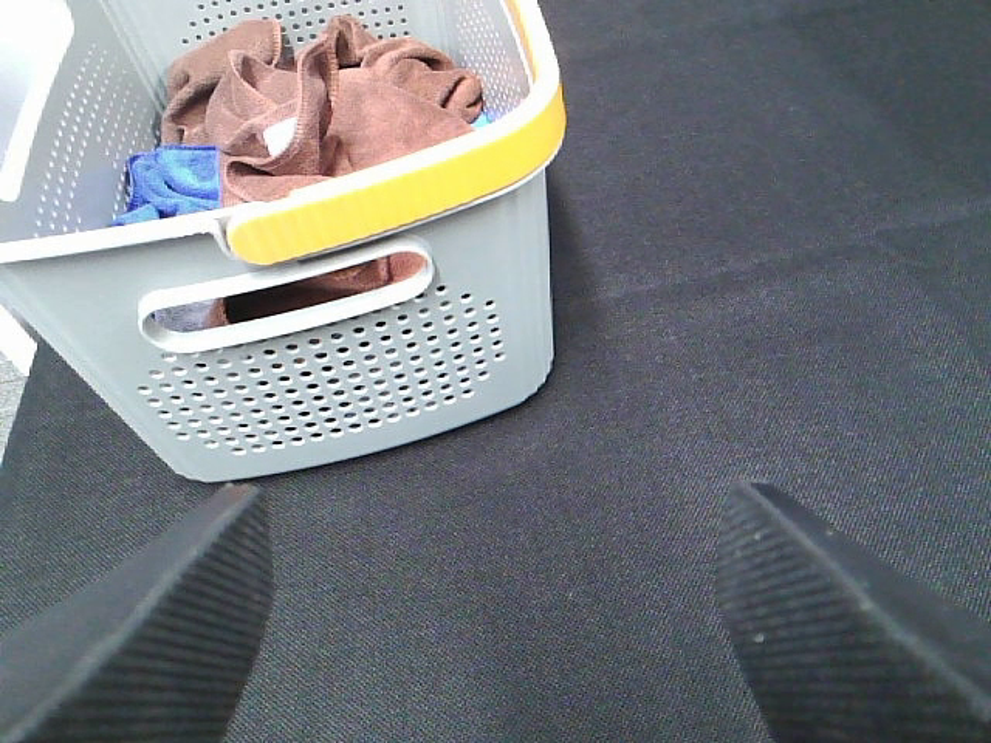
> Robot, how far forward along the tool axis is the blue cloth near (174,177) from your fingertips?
Approx. 0.388 m.
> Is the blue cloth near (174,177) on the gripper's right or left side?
Left, as far as I can tell.
